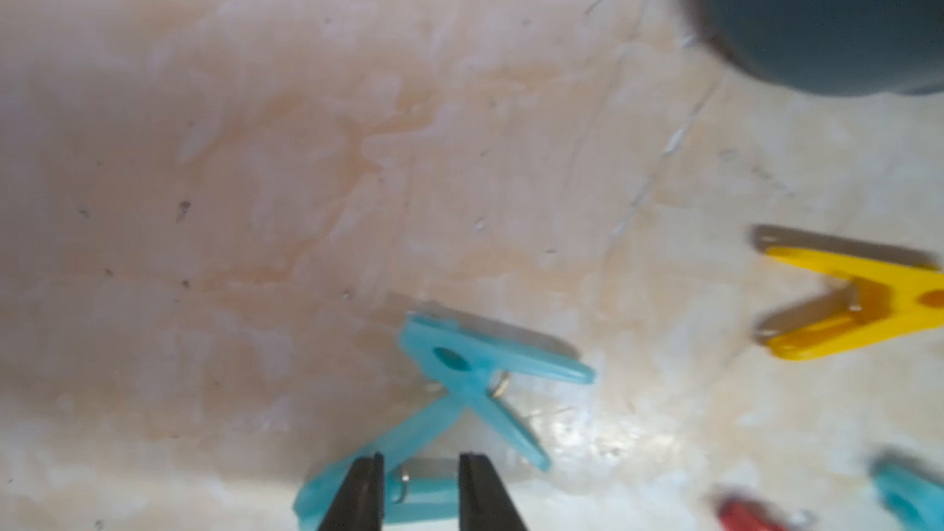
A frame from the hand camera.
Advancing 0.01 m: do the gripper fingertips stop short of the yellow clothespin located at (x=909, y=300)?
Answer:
yep
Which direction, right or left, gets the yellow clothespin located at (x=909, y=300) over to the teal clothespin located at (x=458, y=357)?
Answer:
left
